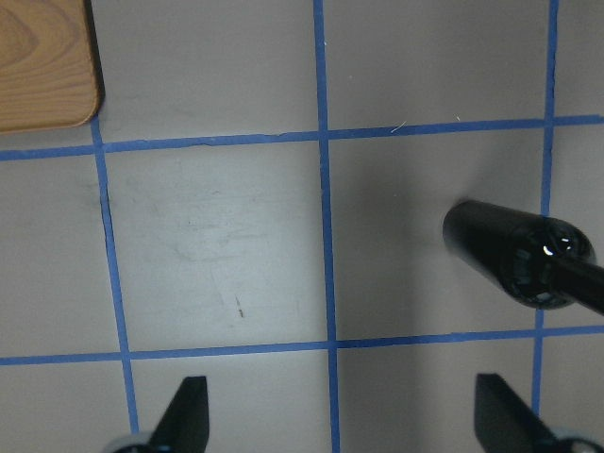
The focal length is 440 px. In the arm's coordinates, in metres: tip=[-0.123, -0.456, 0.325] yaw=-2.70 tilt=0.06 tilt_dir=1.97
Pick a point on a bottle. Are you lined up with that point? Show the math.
Bottle: pixel (540, 259)
Where the gripper would land: (316, 230)
Gap right in the image ≈ 0.160 m
Gap up in the image ≈ 0.005 m (as if seen from straight overhead; perspective puts the point's pixel below the landing spot)
Image right, in the arm's axes = (cos(yaw), sin(yaw)) = (cos(-2.70), sin(-2.70)) = (-0.904, -0.427)
Image up, in the arm's axes = (-sin(yaw), cos(yaw)) = (0.427, -0.904)
Move = gap right * image right + gap up * image up = 0.160 * (-0.904, -0.427) + 0.005 * (0.427, -0.904) = (-0.143, -0.073) m
Goal = tip + move = (-0.123, -0.456) + (-0.143, -0.073) = (-0.266, -0.529) m
Length of the move = sqrt((-0.143)^2 + (-0.073)^2) = 0.161 m
Lined up (within 0.02 m)? 0.161 >= 0.02, so no
